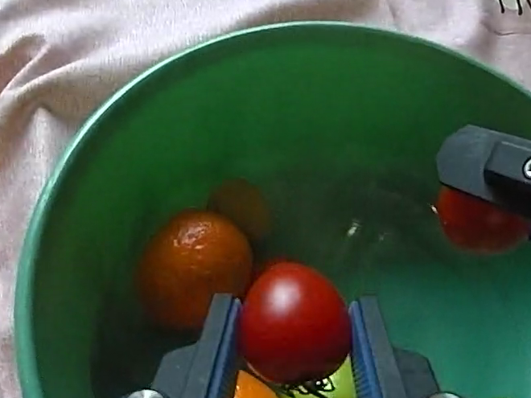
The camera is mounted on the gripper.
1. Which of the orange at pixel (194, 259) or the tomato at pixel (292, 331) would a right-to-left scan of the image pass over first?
the tomato
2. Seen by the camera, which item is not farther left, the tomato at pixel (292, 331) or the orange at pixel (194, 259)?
the tomato
